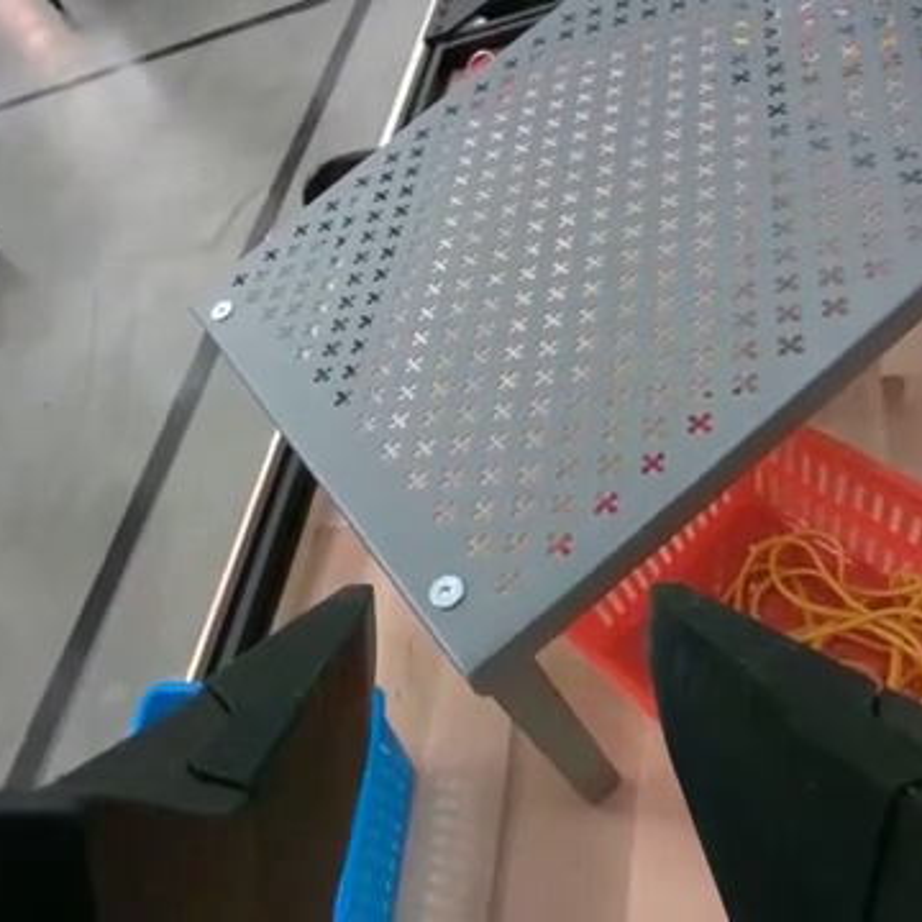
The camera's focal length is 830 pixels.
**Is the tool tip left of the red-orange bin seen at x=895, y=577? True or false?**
true

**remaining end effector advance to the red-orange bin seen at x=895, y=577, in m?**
0.160m

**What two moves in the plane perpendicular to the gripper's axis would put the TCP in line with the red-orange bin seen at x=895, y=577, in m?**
0.147m to the right, 0.078m down

